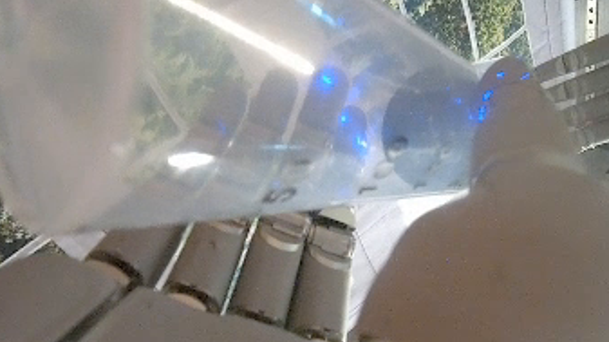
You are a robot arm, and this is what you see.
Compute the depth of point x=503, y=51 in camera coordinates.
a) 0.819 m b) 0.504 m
a) 0.819 m
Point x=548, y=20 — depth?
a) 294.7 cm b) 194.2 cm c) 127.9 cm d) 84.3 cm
d) 84.3 cm
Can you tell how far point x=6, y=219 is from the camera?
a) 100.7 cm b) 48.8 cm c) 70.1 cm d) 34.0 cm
b) 48.8 cm
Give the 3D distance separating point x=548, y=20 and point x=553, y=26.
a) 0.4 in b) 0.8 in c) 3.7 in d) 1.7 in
b) 0.8 in
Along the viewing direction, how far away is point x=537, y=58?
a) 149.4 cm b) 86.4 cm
b) 86.4 cm
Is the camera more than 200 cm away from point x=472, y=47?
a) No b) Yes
a) No
